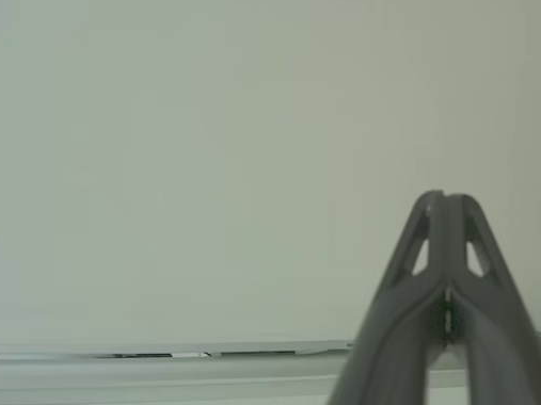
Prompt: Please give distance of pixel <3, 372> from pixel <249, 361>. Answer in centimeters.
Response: 35.3

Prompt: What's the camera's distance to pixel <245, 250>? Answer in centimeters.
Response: 84.9

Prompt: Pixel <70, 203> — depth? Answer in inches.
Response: 32.6

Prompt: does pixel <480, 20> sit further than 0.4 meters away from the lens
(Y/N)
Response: Y

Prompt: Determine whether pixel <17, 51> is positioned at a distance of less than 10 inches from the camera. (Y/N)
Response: N

